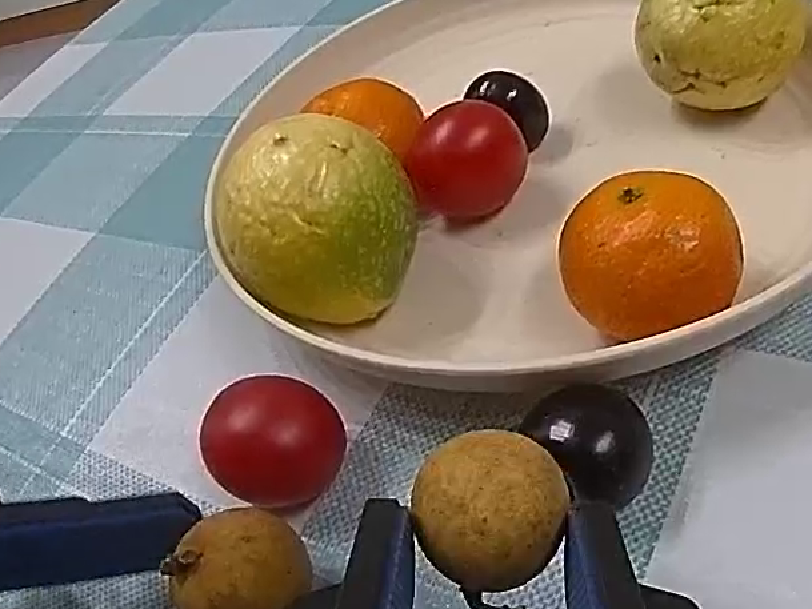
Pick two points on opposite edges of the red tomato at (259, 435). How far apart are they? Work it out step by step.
True size ≈ 3.1 cm
Edges: (207, 409), (336, 473)
Apparent size = √((336 − 207)² + (473 − 409)²) = 144 px
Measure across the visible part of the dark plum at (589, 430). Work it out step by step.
True size ≈ 2.5 cm
Edges: (554, 393), (642, 486)
Apparent size = √((642 − 554)² + (486 − 393)²) = 128 px
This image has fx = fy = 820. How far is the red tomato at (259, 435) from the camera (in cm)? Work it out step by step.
Distance from the camera = focal length × true size / apparent size = 820 × 3.1 / 144 = 17.7 cm
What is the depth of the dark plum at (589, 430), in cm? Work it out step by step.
Distance from the camera = focal length × true size / apparent size = 820 × 2.5 / 128 = 16.0 cm
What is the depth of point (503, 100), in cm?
22.9
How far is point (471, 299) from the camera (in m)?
0.209
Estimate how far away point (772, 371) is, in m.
0.177
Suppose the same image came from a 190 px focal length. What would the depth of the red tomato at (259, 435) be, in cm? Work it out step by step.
Distance from the camera = focal length × true size / apparent size = 190 × 3.1 / 144 = 4.1 cm
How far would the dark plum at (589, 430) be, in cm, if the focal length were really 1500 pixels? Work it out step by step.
Distance from the camera = focal length × true size / apparent size = 1500 × 2.5 / 128 = 29.3 cm
